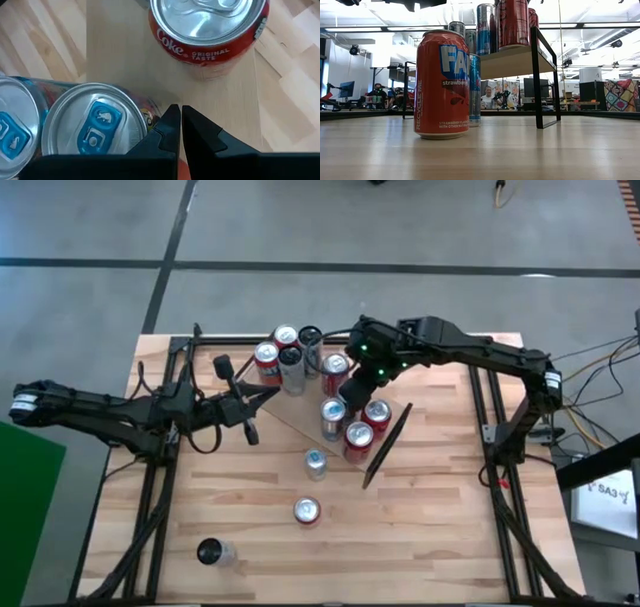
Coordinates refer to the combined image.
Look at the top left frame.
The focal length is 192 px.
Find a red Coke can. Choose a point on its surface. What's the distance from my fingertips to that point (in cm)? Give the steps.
Where the fingertips would meet: pixel (184, 114), depth: about 10.9 cm
Red Coke can: pixel (208, 19), depth: about 8.9 cm
Forward = object depth - fingertip depth = 8.9 - 10.9 = -2.0 cm
Right of the fingertips: about 1.0 cm
Down from the fingertips: about -4.8 cm
Distance = sqrt(forward^2 + right^2 + down^2) = sqrt((-2.0)^2 + 1.0^2 + (-4.8)^2) = 5.3 cm
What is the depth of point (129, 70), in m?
0.227
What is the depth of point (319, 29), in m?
0.319
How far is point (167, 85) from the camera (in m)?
0.217
